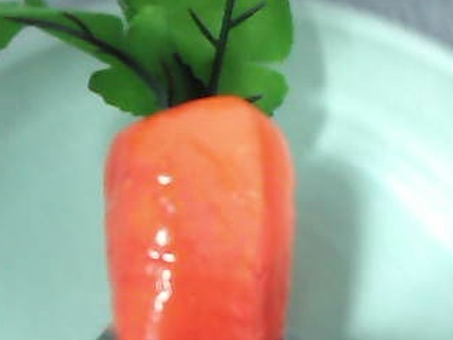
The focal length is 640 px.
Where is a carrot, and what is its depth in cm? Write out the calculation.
Location: (200, 296)
Edge pixels: (115, 331), (283, 331)
Size in pixels = 283 - 115 = 168 px
Physical size: about 3.1 cm
Distance = focal length * physical size / size in pixels = 640 * 3.1 / 168 = 11.8 cm
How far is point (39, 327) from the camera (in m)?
0.167
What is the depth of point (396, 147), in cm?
15.9
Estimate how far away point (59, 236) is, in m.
0.176
